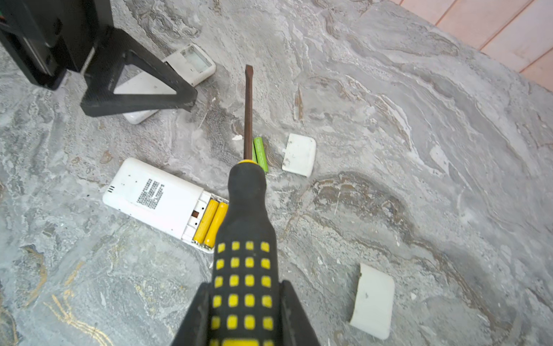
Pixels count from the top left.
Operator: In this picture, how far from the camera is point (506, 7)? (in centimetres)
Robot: Around 39.4 cm.
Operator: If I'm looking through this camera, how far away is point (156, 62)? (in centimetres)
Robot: It's about 17.3 cm away.
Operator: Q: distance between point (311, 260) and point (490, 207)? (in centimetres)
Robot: Around 22.3 cm.
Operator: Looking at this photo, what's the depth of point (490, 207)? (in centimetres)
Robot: Point (490, 207) sits about 32.3 cm away.
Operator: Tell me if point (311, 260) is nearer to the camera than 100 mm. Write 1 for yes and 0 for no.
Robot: 0
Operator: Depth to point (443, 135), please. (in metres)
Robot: The camera is 0.350 m from point (443, 135).
